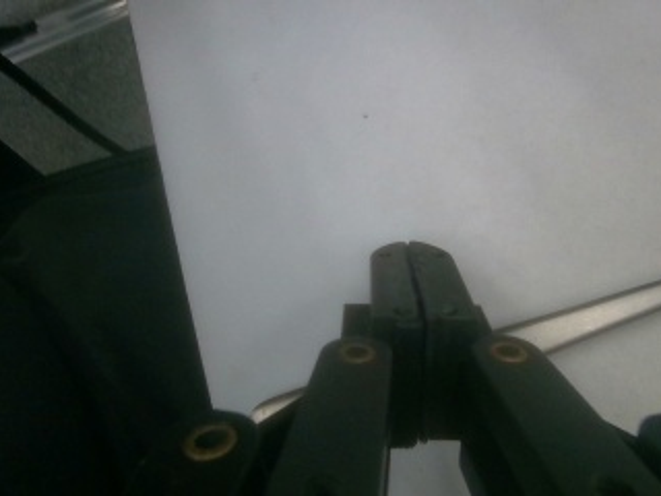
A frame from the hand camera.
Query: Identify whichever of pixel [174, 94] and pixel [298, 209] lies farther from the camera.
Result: pixel [174, 94]
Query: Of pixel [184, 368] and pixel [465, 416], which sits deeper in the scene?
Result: pixel [184, 368]
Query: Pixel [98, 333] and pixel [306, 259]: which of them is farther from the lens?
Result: pixel [98, 333]
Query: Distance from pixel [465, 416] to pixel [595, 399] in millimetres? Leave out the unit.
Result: 46
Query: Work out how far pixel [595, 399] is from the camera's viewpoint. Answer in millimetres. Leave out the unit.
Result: 96
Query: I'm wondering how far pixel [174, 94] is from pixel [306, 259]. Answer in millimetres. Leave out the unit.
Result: 72
